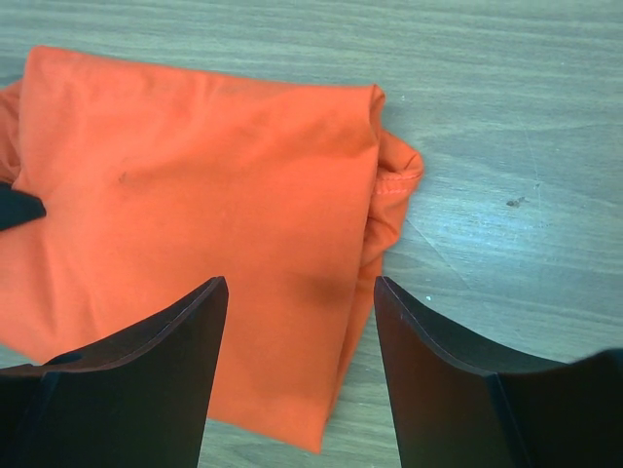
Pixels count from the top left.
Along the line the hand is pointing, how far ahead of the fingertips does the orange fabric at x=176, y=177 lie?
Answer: 9.0 cm
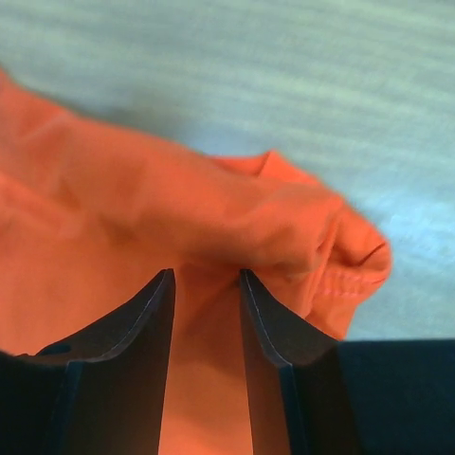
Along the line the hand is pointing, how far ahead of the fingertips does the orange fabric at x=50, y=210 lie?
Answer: 4.6 cm
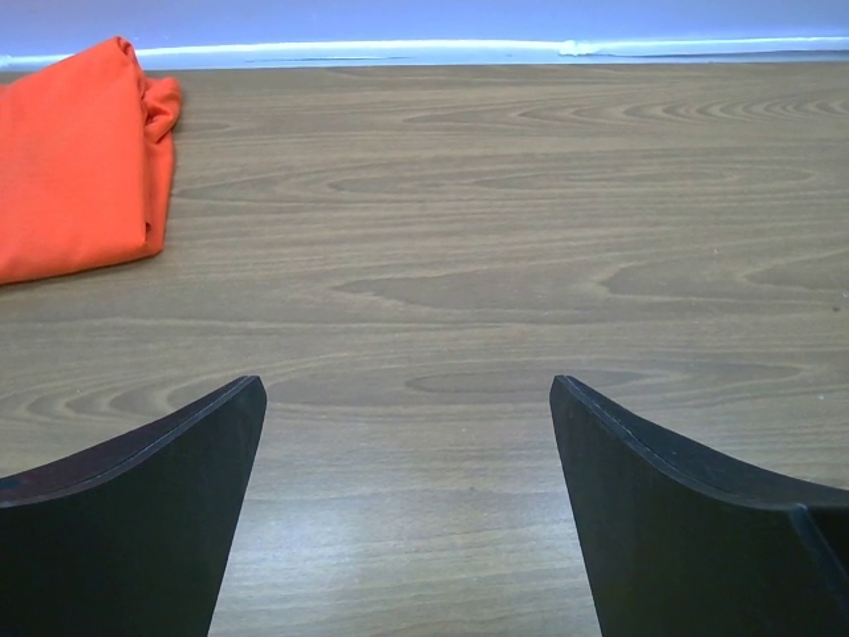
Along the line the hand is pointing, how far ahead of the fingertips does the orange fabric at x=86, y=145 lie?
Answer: 26.6 cm
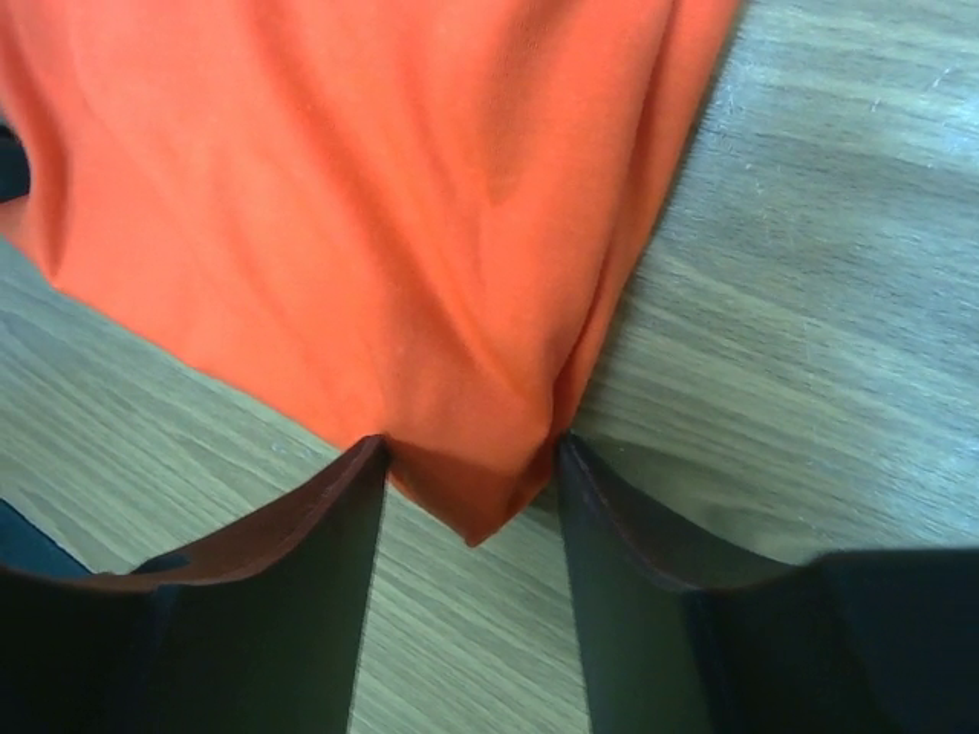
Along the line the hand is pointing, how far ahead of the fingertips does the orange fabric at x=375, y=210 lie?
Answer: 4.2 cm
